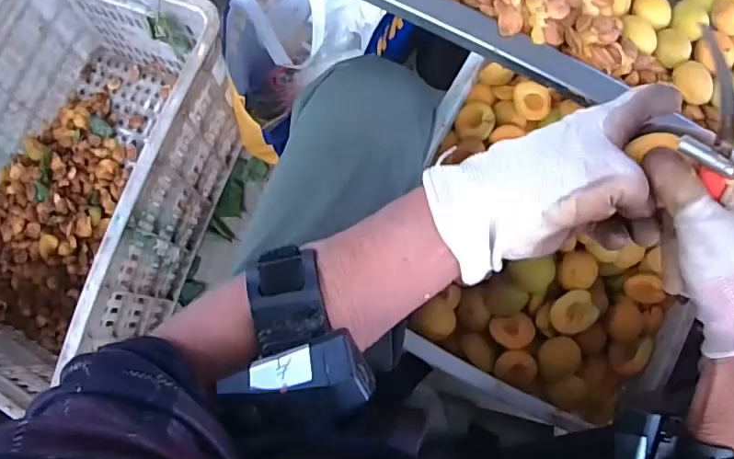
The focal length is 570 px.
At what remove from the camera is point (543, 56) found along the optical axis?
40.0 centimetres

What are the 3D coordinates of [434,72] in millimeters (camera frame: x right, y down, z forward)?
(105, -244, 854)

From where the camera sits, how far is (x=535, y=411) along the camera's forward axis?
0.530 metres

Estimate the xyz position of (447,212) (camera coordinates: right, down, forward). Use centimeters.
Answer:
(3.8, -0.8, 26.8)

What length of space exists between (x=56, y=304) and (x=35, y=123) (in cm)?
29.3

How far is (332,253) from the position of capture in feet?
0.923

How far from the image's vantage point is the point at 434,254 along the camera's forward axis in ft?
0.904

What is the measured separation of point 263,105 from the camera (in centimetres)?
78.9

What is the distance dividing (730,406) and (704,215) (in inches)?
4.42

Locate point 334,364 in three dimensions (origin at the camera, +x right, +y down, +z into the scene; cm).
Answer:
(-1.4, 5.9, 24.0)

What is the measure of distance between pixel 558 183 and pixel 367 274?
10.2 centimetres

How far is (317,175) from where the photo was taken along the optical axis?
0.400m

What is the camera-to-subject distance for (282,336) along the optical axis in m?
0.271

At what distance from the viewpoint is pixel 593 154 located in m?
0.253

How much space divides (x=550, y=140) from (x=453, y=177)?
52mm

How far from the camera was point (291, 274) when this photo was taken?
0.273 metres
